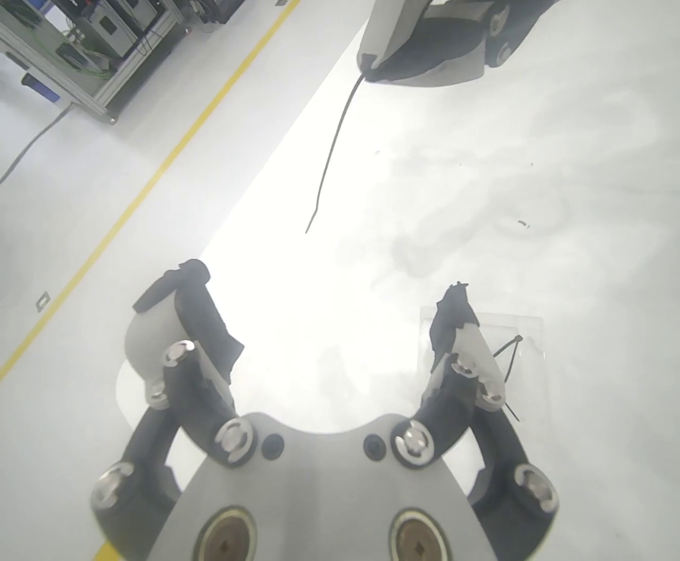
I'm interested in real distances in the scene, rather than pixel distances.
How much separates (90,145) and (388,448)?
11.297 ft

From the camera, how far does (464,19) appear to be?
0.097 meters

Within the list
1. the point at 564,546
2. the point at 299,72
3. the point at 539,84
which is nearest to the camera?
the point at 564,546

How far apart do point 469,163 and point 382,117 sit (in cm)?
15.4

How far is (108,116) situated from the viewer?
222.2 centimetres

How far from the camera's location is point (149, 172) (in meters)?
1.845

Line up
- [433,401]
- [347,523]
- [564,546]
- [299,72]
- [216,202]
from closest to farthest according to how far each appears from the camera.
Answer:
[347,523] → [433,401] → [564,546] → [216,202] → [299,72]

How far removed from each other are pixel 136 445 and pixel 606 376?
321 mm

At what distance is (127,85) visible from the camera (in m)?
2.282

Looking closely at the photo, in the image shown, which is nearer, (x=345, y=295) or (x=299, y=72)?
(x=345, y=295)

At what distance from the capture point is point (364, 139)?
36.2 cm

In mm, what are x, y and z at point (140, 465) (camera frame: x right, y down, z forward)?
(-51, 50, 64)

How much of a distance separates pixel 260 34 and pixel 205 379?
2.873 meters

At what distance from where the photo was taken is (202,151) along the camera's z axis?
172.7 centimetres

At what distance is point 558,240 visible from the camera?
240 millimetres

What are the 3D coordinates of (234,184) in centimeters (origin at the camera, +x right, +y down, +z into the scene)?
(-59.3, -60.4, 151.9)

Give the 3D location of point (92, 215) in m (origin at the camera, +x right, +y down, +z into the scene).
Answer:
(-1.883, -0.508, 1.901)

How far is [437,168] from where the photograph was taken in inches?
12.13

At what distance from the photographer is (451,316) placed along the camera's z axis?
0.329 feet

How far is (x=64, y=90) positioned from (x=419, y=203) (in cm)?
332.2

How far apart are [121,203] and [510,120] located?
2405 millimetres

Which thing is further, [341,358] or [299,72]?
[299,72]

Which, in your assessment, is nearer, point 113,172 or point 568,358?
point 568,358
